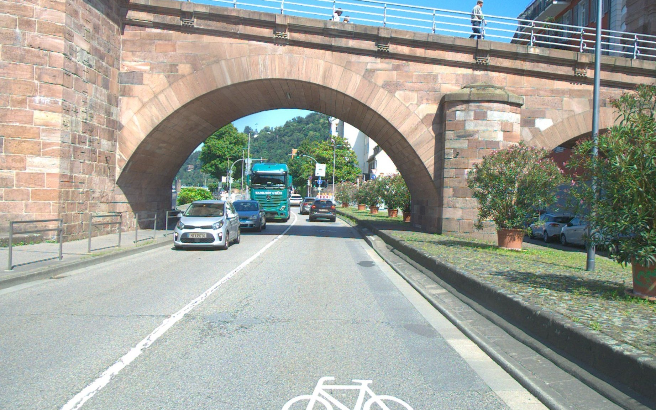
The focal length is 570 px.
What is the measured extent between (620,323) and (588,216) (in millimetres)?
2014

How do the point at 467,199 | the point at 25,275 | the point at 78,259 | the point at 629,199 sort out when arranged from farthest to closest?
the point at 467,199
the point at 78,259
the point at 25,275
the point at 629,199

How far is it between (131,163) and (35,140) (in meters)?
5.25

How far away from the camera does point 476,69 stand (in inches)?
815

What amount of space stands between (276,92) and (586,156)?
54.9 ft

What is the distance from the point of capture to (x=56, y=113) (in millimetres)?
16344

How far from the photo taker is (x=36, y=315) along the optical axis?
7.48 meters

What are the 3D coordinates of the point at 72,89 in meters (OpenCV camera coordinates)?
(-7.58, -3.27, 17.03)

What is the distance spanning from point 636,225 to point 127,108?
17.7 m

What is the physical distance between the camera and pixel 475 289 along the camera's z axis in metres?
8.57

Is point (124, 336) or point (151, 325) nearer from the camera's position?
point (124, 336)

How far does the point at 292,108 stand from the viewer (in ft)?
89.9

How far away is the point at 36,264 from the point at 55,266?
48 centimetres

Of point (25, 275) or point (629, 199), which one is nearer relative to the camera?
point (629, 199)

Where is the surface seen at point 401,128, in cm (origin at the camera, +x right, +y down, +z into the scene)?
(264, -264, 2069)

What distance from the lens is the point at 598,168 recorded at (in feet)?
25.1

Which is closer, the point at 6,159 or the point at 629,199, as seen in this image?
the point at 629,199

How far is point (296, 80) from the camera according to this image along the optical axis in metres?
20.7

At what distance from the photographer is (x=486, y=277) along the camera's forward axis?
878 cm

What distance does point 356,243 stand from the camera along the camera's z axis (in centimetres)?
2123

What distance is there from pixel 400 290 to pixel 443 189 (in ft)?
35.1

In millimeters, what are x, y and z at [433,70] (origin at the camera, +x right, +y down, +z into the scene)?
(3817, -4632, 20706)

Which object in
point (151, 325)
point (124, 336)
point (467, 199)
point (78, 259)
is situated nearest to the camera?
point (124, 336)
